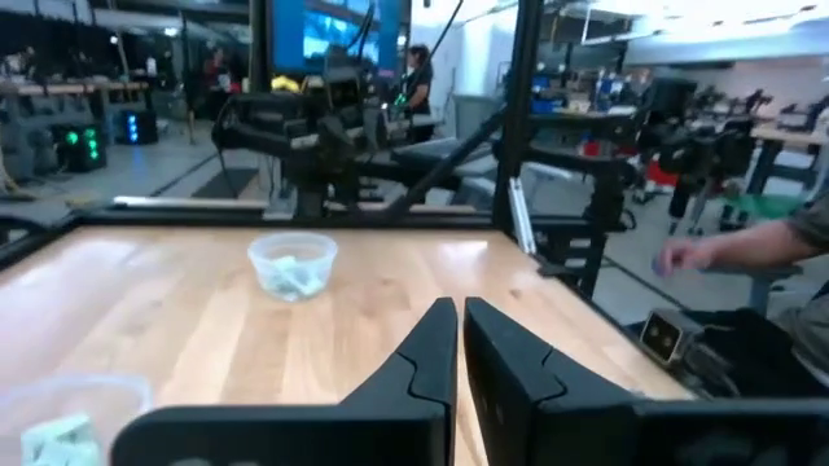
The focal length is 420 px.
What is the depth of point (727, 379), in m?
0.37
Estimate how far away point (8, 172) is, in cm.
319.5
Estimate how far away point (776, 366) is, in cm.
76.8
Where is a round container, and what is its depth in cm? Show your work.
Location: (286, 264)
Edge pixels: (254, 266), (330, 266)
Size in pixels = 330 - 254 = 76 px
Real size ≈ 8.8 cm
Depth = focal length × real size / size in pixels = 420 × 8.8 / 76 = 48.6 cm
